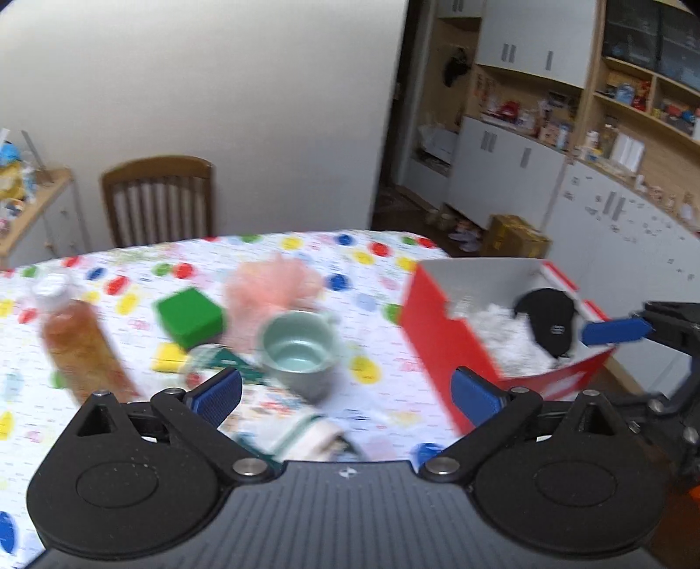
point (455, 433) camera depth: 34 cm
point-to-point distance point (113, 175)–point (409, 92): 272 cm
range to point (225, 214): 124 cm
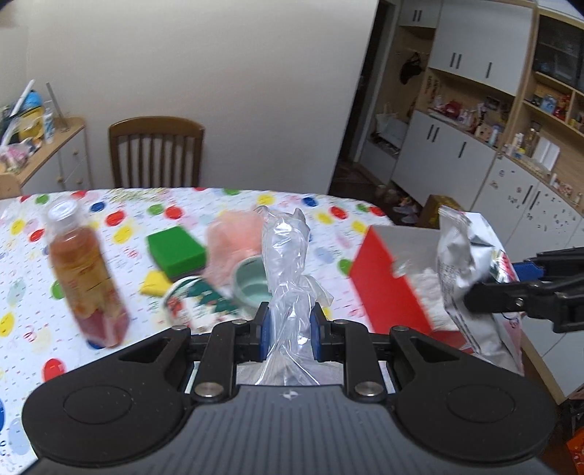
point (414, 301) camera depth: 30 cm
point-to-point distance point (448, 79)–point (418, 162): 93 cm
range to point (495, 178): 154 cm
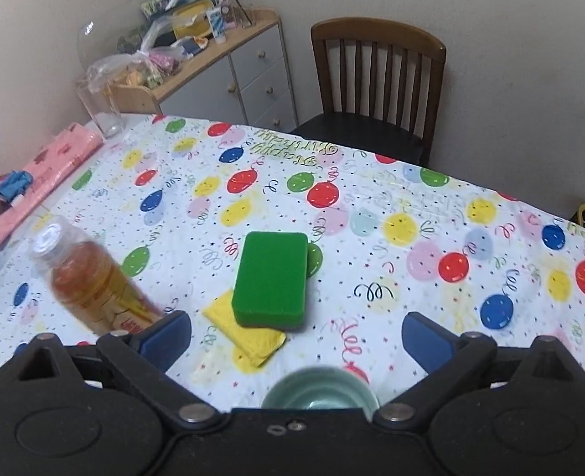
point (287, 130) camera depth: 128 cm
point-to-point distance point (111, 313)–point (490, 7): 107 cm
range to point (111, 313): 26 cm
